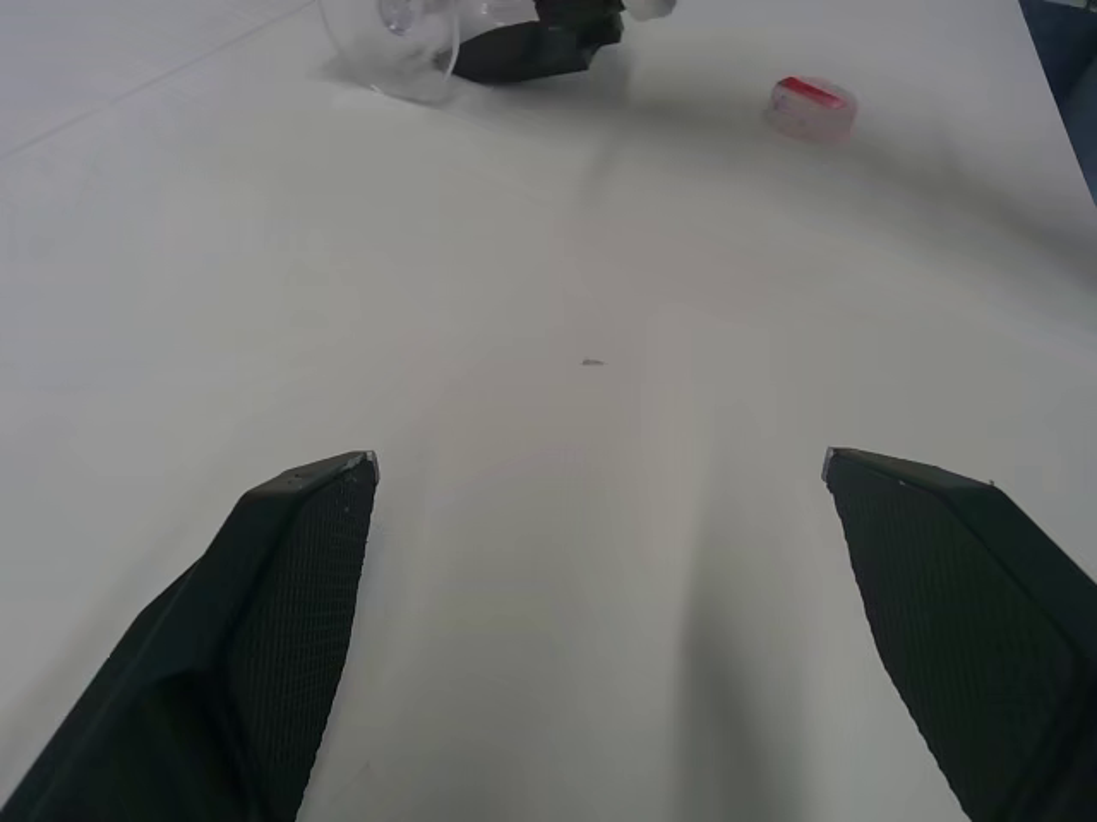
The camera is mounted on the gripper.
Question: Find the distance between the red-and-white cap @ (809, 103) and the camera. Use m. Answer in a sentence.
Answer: The red-and-white cap @ (809, 103) sits 0.313 meters from the camera.

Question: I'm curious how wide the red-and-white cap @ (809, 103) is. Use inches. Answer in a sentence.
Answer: Width-wise, the red-and-white cap @ (809, 103) comes in at 1.6 inches.

